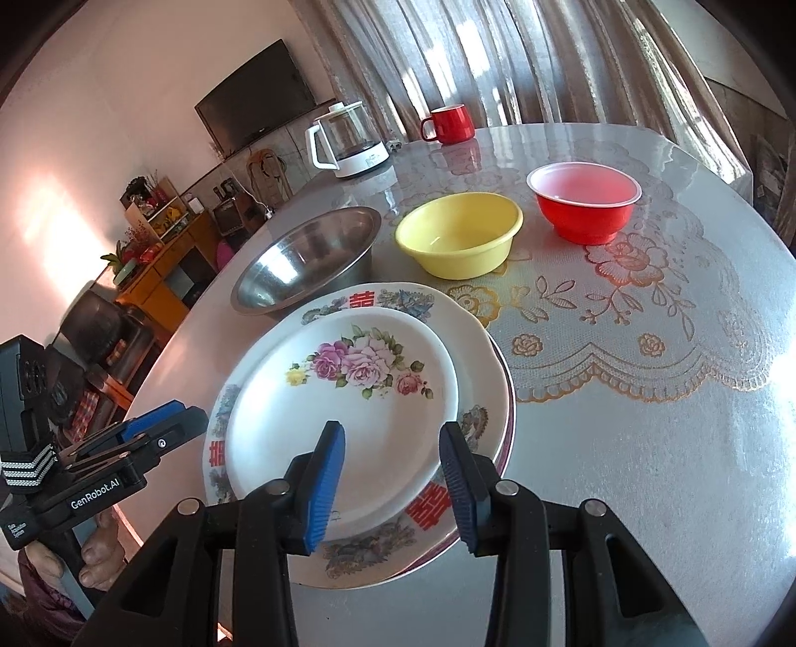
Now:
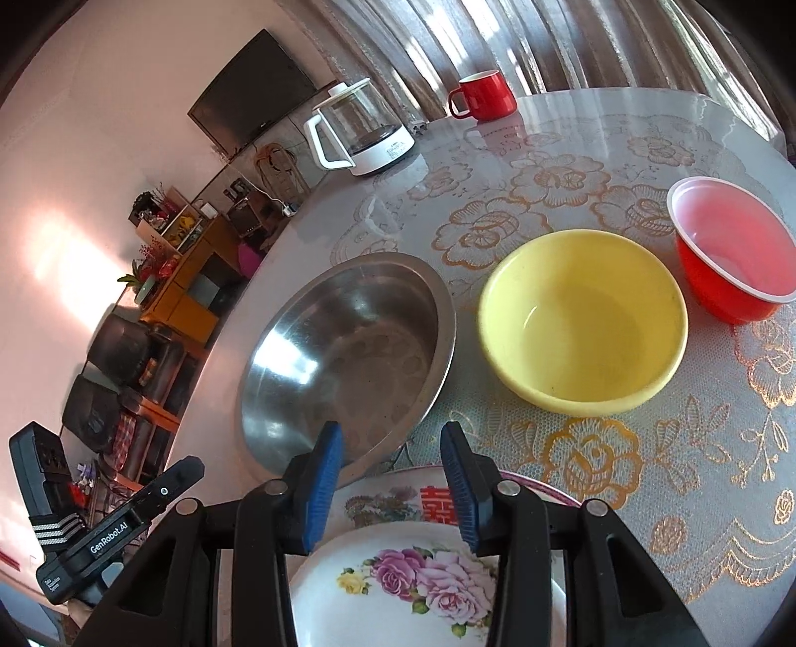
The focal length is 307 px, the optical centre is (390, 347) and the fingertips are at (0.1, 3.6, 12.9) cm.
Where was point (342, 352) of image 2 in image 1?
[313, 272]
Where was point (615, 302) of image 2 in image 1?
[491, 234]
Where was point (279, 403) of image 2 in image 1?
[270, 287]
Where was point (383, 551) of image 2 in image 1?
[321, 346]
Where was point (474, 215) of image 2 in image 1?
[417, 200]
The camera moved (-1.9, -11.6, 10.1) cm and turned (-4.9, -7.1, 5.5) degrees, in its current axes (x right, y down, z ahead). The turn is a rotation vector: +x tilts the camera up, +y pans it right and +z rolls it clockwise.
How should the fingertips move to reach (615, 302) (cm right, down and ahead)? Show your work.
In image 1: (491, 234)
Lens distortion: too large to triangulate
Depth ≈ 14.8 cm
Right of the camera ≈ 13.6 cm
Down from the camera ≈ -2.7 cm
From the fingertips = (right, down, depth) − fingertips = (13.6, -2.7, 14.8) − (0.1, 3.6, 12.9) = (13.5, -6.3, 1.9) cm
Would closing now pinch that exact spot? no
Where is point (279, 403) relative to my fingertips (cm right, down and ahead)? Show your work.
In image 1: (270, 287)
Lens distortion: small
With the camera's turn undone = (270, 287) rotated by (4.9, 7.1, -5.5) degrees = (304, 272)
Shift in y = 272 − 403 = -131 px
Pixels from centre = 272 − 347 = -75 px
Depth = (focal length × move down − pixels from centre × move ahead) / shift = (307 × (-11.6) − (-75) × 10.1) / (-131) = (-3561.2 − (-757.5)) / (-131) = -2803.7 / (-131) = 21.4 cm
Right of the camera ≈ -8.2 cm
Down from the camera ≈ 4.2 cm
From the fingertips = (right, down, depth) − fingertips = (-8.2, 4.2, 21.4) − (0.1, 3.6, 12.9) = (-8.3, 0.6, 8.5) cm
Would closing now pinch that exact spot? no
